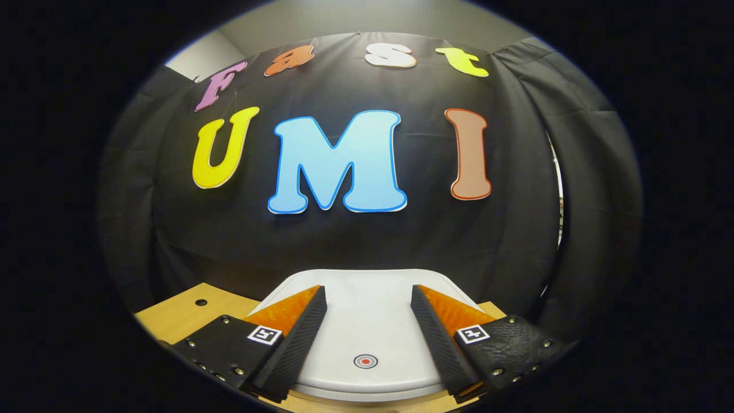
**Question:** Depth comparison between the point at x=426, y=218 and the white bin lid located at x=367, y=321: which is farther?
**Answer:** the point at x=426, y=218

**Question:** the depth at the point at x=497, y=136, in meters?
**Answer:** 0.422m

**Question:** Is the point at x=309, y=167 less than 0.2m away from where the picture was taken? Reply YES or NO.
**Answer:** NO

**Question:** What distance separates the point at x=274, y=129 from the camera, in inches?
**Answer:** 16.4in

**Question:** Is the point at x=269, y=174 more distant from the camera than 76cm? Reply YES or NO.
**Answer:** NO

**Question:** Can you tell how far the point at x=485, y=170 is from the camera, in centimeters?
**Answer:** 43.7cm

